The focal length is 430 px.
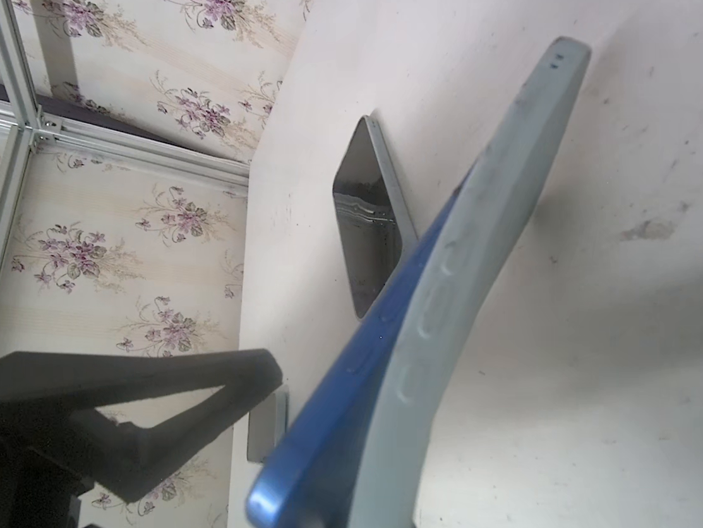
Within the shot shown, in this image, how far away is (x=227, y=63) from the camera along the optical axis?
0.727 metres

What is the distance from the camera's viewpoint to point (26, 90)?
70.9cm

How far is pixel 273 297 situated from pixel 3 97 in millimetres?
625

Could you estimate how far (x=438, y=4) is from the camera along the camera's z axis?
0.926ft

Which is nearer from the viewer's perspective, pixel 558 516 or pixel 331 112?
pixel 558 516

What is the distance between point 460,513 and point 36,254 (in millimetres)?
812

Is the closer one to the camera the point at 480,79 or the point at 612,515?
the point at 612,515

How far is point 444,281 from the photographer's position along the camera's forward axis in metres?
0.084

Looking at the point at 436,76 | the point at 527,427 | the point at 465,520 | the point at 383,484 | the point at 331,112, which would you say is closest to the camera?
the point at 383,484

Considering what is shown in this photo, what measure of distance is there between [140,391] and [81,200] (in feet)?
2.665

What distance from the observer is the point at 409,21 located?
1.041ft

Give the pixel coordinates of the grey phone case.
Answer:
(471, 237)

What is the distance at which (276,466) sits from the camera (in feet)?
0.241

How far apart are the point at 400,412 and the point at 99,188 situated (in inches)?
35.58

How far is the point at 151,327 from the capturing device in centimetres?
77.4

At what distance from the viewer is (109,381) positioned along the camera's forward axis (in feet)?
0.405

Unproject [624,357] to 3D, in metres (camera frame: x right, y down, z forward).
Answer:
(0.089, 0.029, 0.134)

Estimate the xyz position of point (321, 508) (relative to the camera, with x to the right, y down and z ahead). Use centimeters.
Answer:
(-0.5, 4.1, 7.4)
